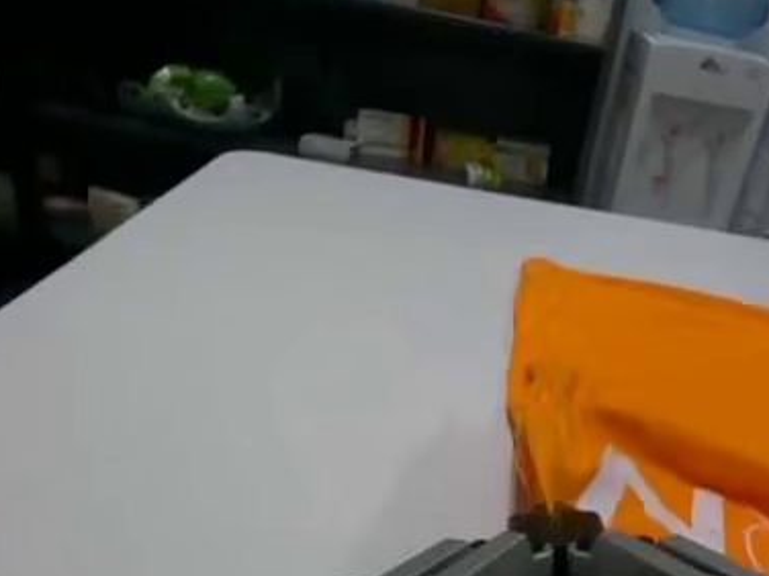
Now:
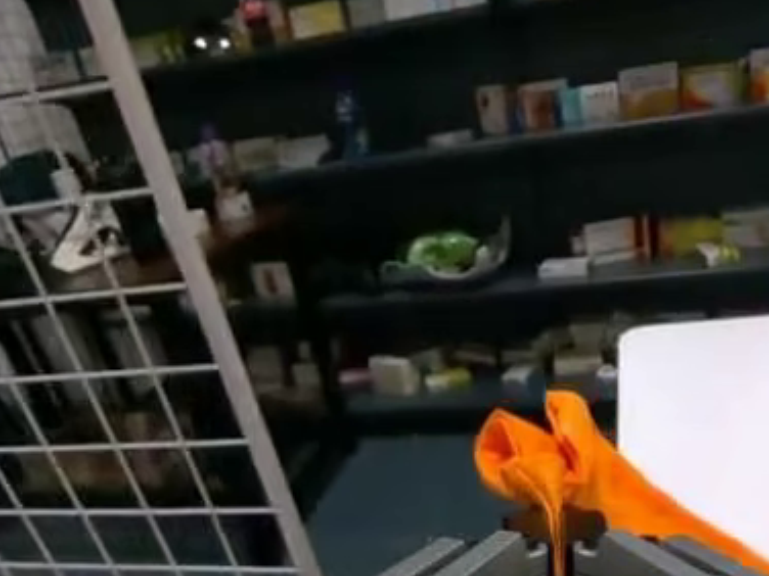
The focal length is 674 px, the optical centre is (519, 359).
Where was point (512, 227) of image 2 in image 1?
[284, 92]
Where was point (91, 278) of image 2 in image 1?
out of view
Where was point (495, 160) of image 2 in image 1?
[281, 5]
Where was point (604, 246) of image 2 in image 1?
[376, 137]
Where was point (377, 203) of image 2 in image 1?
[132, 12]
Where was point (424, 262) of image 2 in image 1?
[169, 93]
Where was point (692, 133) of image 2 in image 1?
[488, 48]
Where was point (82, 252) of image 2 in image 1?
out of view
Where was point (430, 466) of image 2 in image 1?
hidden
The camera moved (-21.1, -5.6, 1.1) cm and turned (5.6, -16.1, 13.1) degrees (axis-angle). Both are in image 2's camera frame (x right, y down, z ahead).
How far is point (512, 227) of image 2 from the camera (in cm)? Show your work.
Match in image 1: (284, 92)
Lens distortion: small
Corrected for the turn = (284, 92) rotated by (-5.6, 16.1, -13.1) degrees = (443, 213)
Parallax in x = 443 − 512 = -69 px
Pixels from centre = 443 − 519 = -76 px
Depth = (focal length × move right − pixels from centre × move ahead) / parallax = (674 × (-21.1) − (-76) × 1.1) / (-69) = (-14221.4 − (-83.6)) / (-69) = -14137.8 / (-69) = 204.9 cm
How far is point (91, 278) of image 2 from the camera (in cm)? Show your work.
Match in image 1: out of view, so can't triangulate
Depth by eye ≈ 131.4 cm
